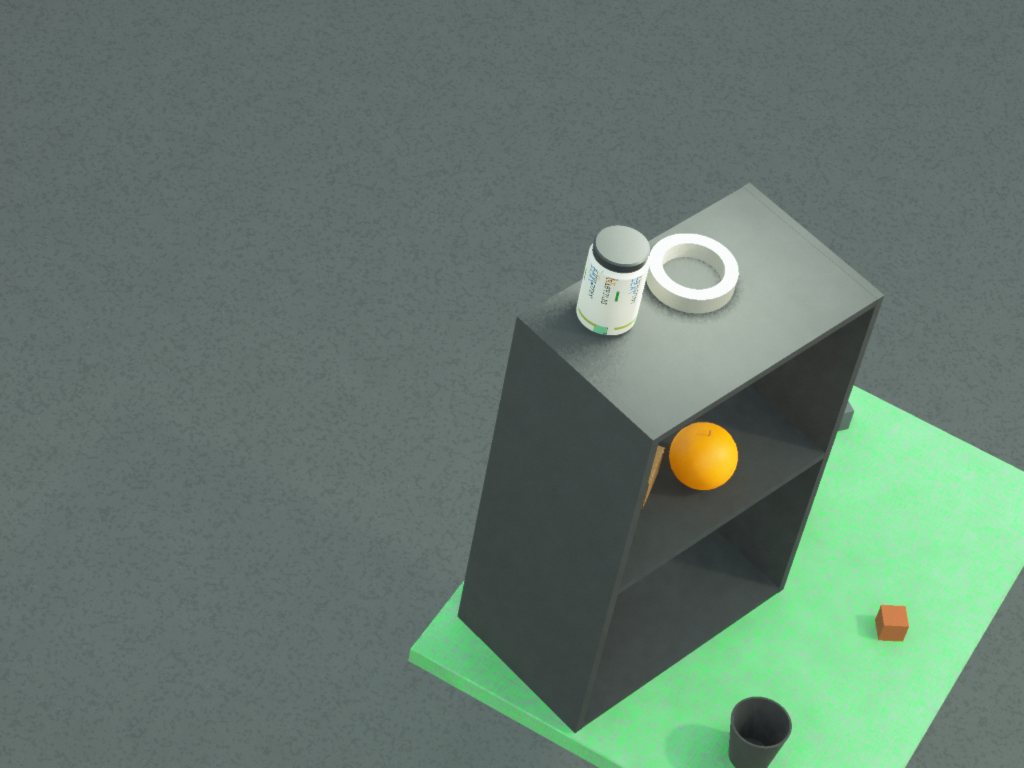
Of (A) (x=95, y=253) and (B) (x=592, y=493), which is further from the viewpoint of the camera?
(A) (x=95, y=253)

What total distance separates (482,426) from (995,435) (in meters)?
0.977

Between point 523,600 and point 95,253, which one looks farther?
point 95,253

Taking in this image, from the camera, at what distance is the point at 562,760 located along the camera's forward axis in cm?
454.9

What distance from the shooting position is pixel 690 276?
3230 millimetres

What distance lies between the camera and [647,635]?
358.6 cm

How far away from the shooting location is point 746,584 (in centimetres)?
366.4

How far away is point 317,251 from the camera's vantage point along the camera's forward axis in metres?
5.246

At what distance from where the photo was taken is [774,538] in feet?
11.892

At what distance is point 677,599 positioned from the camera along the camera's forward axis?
363.2 centimetres

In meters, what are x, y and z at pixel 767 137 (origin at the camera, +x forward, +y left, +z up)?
(5.630, -0.525, 0.506)

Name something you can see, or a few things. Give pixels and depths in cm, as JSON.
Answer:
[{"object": "jar", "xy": [613, 280], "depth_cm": 307.5}, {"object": "cup", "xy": [757, 732], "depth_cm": 350.1}]

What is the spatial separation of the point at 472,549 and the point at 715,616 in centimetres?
36.6

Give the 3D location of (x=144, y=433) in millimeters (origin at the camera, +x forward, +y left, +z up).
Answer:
(4892, 656, -88)

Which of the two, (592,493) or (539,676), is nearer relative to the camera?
(592,493)

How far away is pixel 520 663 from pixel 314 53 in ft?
7.819

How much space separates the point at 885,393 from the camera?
5.199 meters

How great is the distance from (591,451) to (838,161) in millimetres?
2575
